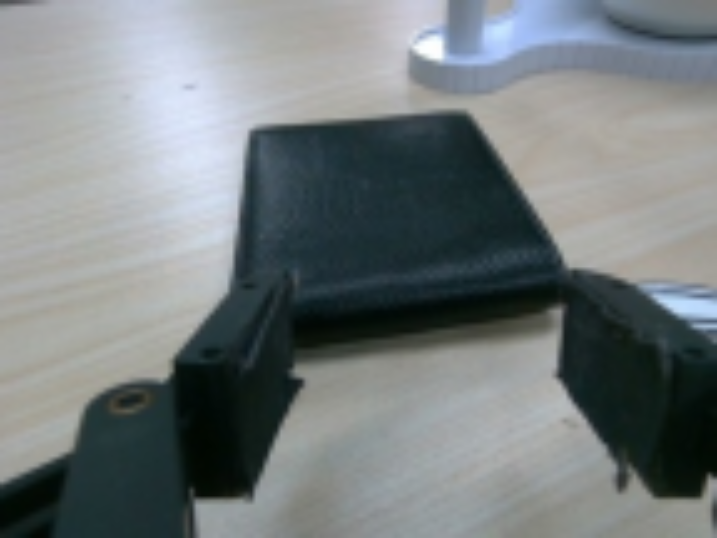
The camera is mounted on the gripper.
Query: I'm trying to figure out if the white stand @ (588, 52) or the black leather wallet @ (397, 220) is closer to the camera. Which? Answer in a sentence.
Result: That would be the black leather wallet.
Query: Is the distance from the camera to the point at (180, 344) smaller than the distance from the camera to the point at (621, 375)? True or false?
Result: false
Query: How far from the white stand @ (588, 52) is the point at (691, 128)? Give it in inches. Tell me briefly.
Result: Somewhere around 2.9 inches.
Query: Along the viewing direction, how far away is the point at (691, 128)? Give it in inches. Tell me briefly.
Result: Looks like 8.5 inches.
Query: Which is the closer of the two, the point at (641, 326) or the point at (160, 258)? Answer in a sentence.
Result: That's the point at (641, 326).
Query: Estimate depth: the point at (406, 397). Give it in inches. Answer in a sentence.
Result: Its depth is about 4.9 inches.
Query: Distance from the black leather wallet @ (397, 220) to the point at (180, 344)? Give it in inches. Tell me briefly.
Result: About 3.0 inches, straight-line.
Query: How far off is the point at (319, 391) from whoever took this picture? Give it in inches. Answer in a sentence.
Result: The point at (319, 391) sits about 5.0 inches away.
